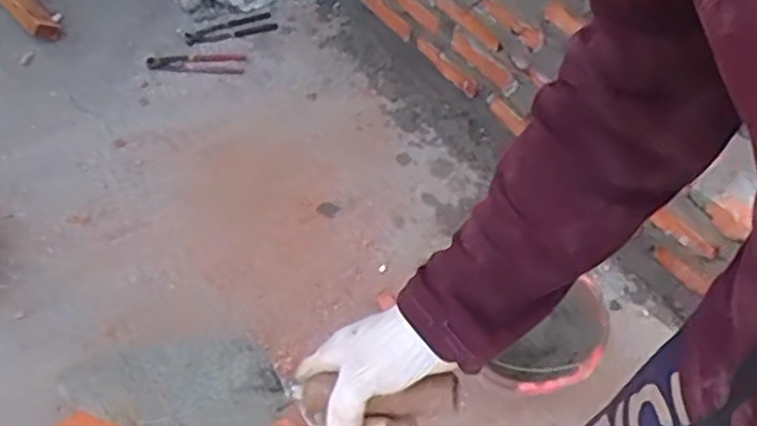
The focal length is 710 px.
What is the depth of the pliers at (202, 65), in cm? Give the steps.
Opposite edges: (146, 61), (245, 61)
Physical size parallel to the image plane ≈ 23.5 cm
Apparent size = 245 - 146 = 99 px
Depth = focal length · physical size / apparent size = 710 · 23.5 / 99 = 168.5 cm
